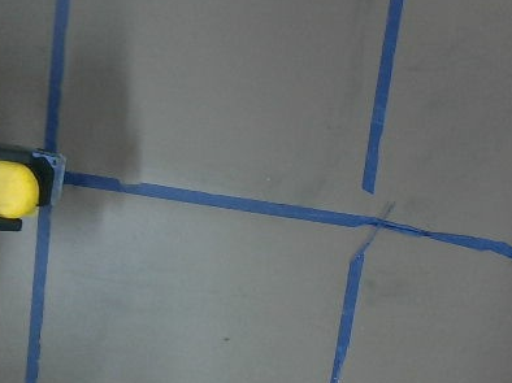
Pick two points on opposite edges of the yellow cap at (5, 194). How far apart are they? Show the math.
Physical size ≈ 3.5 cm
Edges: (5, 161), (5, 217)
Size in pixels = 217 - 161 = 56 px
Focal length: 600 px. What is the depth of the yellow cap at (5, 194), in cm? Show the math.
Depth = focal length · physical size / size in pixels = 600 · 3.5 / 56 = 37.5 cm
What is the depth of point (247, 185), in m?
0.460
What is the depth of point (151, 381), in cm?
48.3
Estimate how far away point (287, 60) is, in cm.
44.7
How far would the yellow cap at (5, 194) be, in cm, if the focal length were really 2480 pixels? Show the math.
Depth = focal length · physical size / size in pixels = 2480 · 3.5 / 56 = 155.0 cm
